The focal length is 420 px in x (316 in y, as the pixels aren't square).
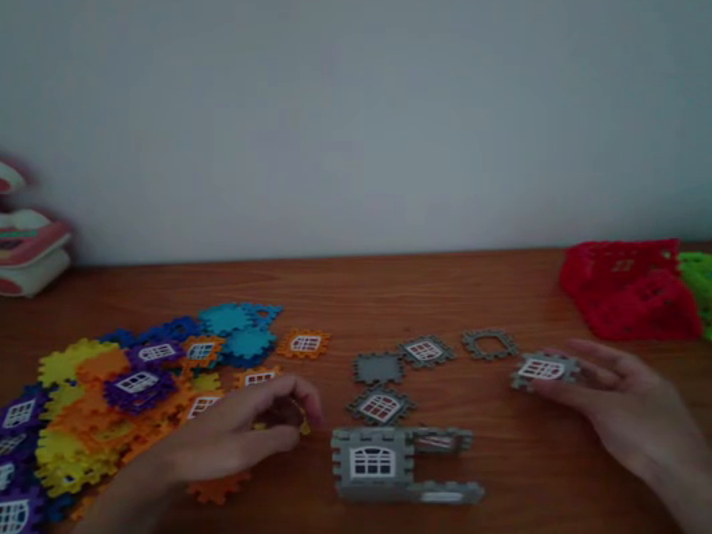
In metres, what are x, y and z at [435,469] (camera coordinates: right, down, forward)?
(0.065, 0.217, 0.308)

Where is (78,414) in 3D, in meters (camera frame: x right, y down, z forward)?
(-0.252, 0.176, 0.349)

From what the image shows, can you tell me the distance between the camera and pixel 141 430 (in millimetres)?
344

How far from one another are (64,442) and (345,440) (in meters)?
0.255

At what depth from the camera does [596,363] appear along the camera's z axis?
343mm

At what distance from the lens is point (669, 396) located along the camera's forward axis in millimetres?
273

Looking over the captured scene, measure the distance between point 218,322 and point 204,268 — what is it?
0.193 meters

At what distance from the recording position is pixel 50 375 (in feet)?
1.357

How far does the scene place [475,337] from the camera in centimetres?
45.4

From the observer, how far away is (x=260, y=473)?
309mm

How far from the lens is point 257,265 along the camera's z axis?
2.148 ft

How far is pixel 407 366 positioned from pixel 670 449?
22.7cm

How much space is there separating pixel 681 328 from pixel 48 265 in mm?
792

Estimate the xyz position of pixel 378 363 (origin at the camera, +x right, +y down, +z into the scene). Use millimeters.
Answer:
(23, 134, 420)

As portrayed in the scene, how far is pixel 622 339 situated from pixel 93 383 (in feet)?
1.796

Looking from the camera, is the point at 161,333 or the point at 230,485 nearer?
the point at 230,485

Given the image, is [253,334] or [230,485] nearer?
[230,485]

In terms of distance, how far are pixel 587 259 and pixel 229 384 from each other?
44.7cm

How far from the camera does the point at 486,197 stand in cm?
95.4

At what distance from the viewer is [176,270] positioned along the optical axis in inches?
25.92
